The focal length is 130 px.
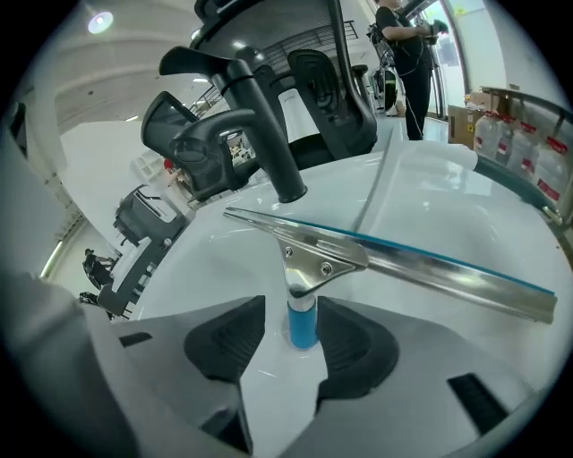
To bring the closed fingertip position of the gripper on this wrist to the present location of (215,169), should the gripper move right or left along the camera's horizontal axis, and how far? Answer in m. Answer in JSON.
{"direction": "left", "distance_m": 0.406}

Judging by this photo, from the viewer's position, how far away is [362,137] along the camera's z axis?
371 millimetres

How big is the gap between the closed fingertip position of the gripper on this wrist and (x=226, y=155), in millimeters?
720

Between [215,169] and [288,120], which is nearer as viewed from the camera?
[288,120]

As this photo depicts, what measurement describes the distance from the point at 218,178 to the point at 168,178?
614 mm

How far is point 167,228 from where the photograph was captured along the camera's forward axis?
1834mm

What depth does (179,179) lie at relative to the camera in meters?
0.865

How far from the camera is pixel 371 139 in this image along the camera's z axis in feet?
1.224

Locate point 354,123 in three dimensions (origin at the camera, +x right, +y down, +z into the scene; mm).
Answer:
(224, -365, 368)

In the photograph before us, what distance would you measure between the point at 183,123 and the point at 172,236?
2164mm

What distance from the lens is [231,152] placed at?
624 mm

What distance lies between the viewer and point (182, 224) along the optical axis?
2125mm

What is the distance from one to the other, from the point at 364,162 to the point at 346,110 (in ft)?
1.213

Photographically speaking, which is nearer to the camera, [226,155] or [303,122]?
[303,122]

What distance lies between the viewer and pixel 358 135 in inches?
14.67

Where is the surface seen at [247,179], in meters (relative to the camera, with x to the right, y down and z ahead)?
(-0.236, -0.292, 0.733)

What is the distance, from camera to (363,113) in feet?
1.088

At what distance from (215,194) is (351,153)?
0.780 metres

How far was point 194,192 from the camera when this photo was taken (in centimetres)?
82.1

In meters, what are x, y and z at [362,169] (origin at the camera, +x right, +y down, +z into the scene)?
(0.101, -0.084, 0.165)

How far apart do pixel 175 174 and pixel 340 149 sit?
1148 millimetres

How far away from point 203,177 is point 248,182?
0.304 m

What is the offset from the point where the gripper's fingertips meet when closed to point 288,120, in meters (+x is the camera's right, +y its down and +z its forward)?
(0.007, -0.398, 0.250)
